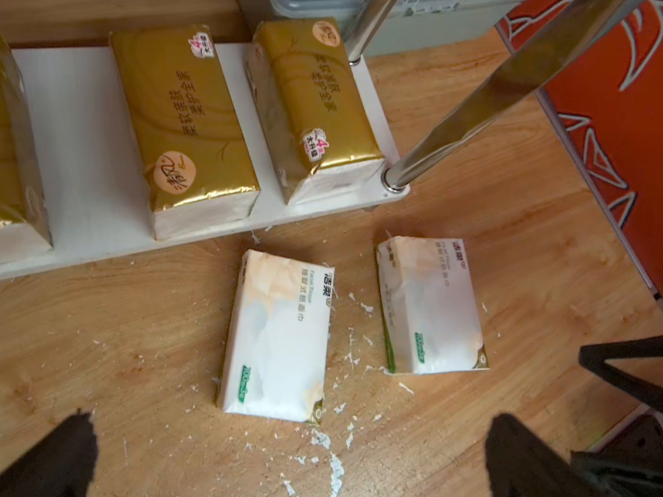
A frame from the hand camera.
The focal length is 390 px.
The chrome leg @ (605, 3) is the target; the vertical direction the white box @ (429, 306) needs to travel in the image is up.
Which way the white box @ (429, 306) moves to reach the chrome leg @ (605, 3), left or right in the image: right.
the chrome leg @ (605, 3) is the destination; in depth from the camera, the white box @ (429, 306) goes closer
